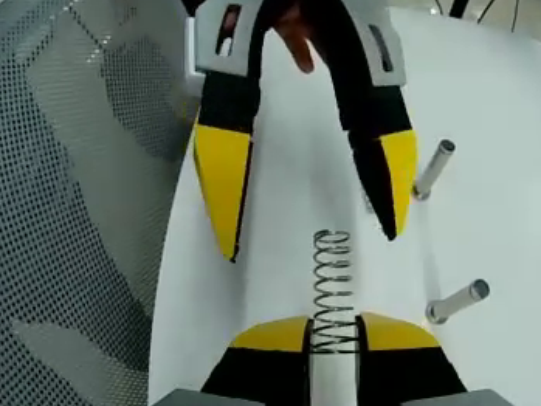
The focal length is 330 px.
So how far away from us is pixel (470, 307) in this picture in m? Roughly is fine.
About 0.19 metres.
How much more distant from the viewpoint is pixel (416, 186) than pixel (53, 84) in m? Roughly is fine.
About 0.06 metres.
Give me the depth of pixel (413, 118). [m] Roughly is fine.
About 0.28 metres.
